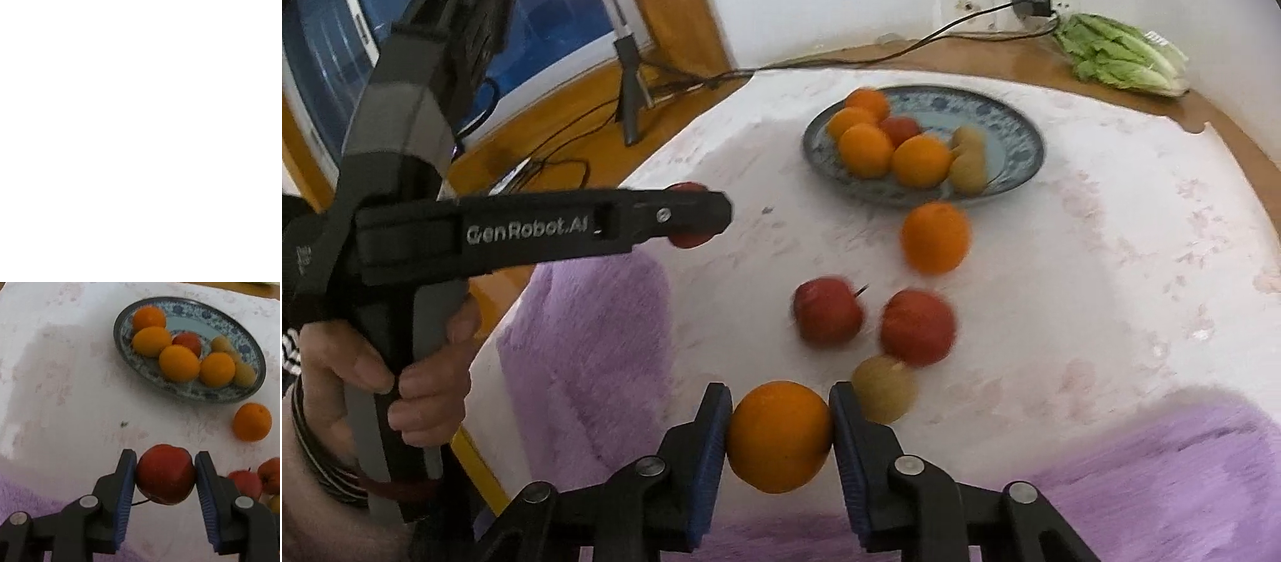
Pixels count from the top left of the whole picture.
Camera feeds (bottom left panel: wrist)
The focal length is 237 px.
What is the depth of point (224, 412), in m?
0.224
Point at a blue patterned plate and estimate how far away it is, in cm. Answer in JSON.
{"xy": [196, 398], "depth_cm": 21.2}
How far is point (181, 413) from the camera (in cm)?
21.1
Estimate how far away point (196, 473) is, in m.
0.111
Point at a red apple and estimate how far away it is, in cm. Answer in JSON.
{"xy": [166, 476], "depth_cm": 10.3}
